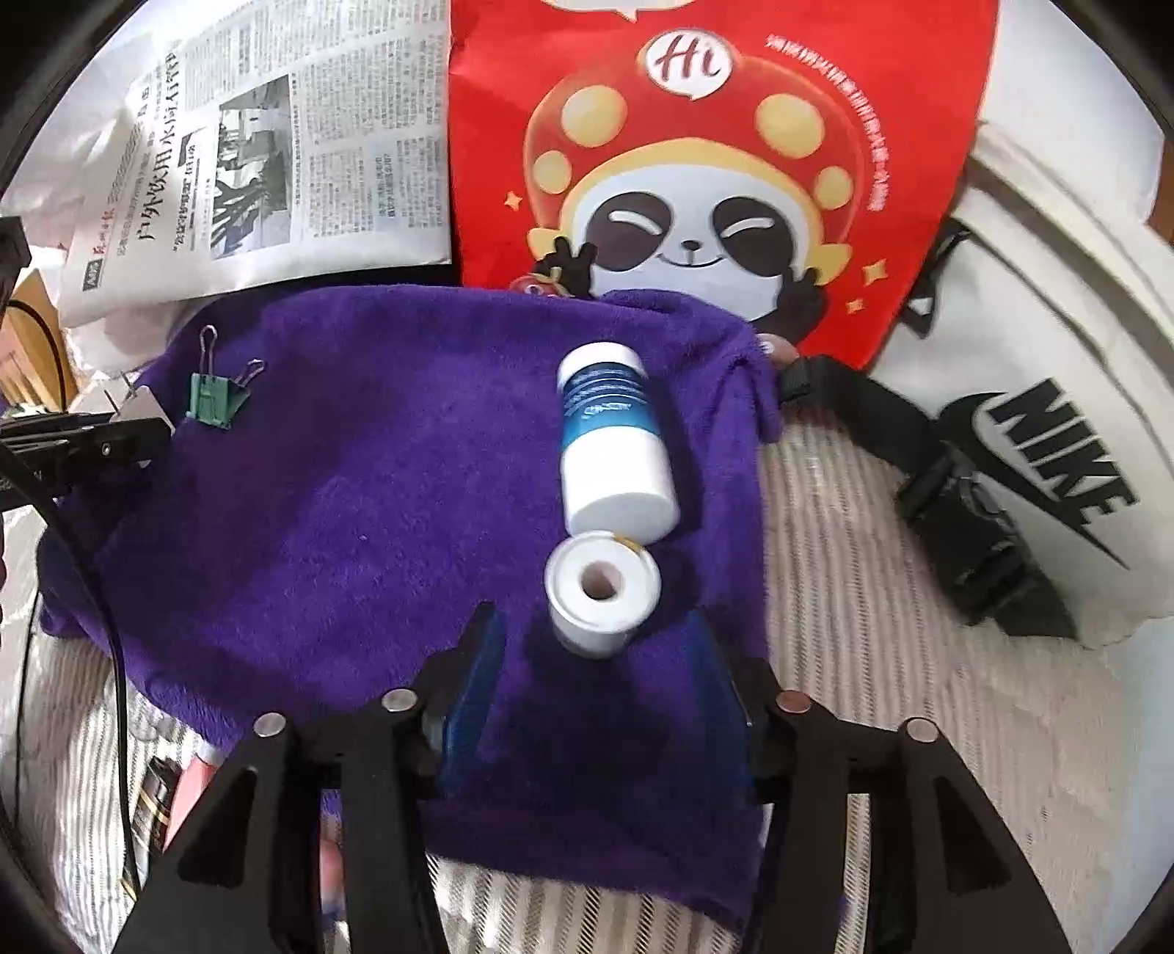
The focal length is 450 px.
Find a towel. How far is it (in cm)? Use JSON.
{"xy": [291, 561], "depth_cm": 14.3}
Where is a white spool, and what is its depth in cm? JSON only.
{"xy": [601, 577], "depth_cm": 12.4}
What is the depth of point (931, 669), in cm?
14.0
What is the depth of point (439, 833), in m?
0.098
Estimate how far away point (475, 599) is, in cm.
14.4
